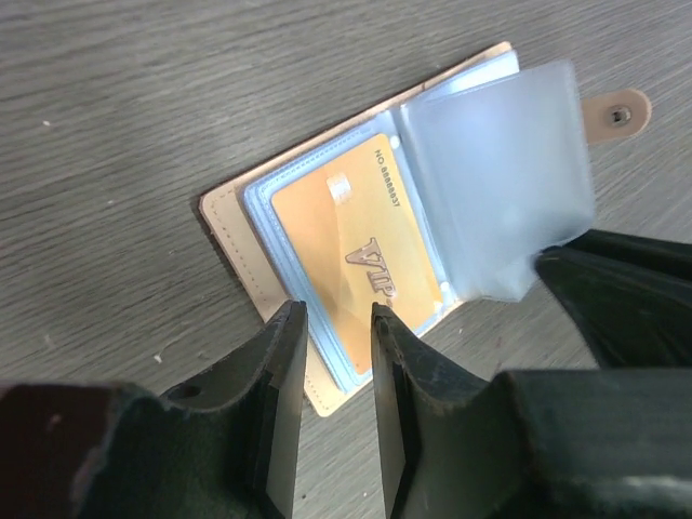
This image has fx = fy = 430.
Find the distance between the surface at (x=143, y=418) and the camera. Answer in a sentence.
The distance between the lens and the surface at (x=143, y=418) is 0.035 m.
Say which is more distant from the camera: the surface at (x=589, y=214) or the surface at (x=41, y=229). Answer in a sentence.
Of the surface at (x=589, y=214) and the surface at (x=41, y=229), the more distant from the viewpoint is the surface at (x=589, y=214).
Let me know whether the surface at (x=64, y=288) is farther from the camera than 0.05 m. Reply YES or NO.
YES.
